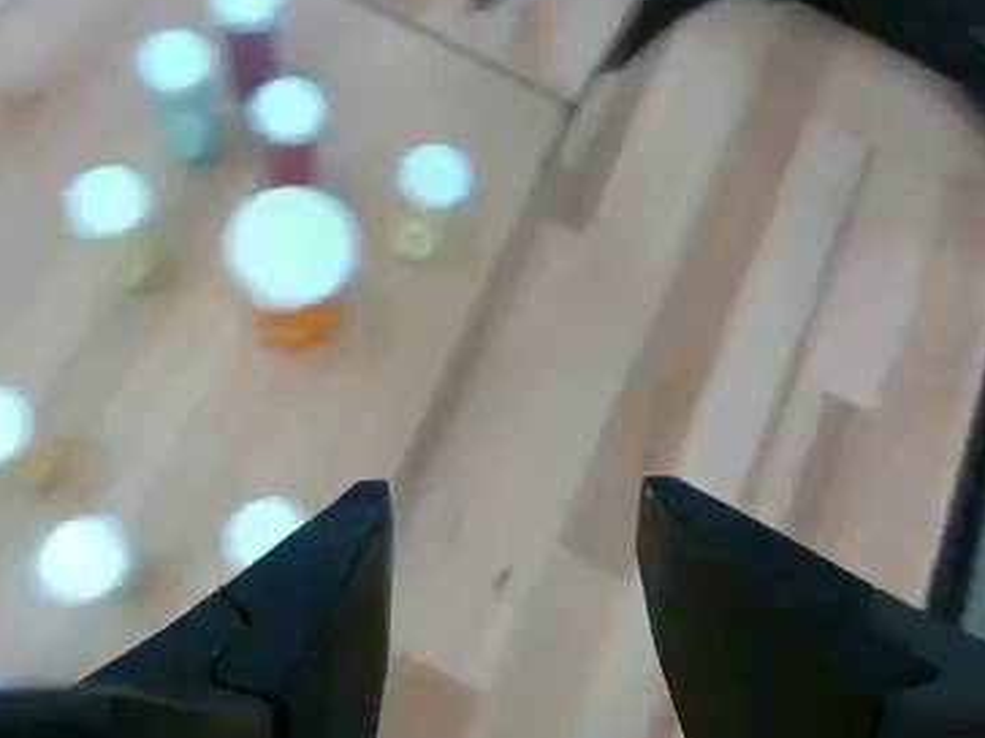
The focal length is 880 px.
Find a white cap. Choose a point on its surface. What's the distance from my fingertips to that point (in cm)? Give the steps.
Where the fingertips would meet: at (516, 520), depth ≈ 11.0 cm
White cap: at (291, 240), depth ≈ 31.6 cm
Forward = object depth − fingertip depth = 31.6 − 11.0 = 20.6 cm
Right of the fingertips ≈ -6.2 cm
Down from the fingertips ≈ -6.4 cm
Total distance = √(forward² + right² + down²) = √(20.6² + (-6.2)² + (-6.4)²) = 22.4 cm
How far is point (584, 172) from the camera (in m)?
0.471
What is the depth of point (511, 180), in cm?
41.1
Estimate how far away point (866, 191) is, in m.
0.497
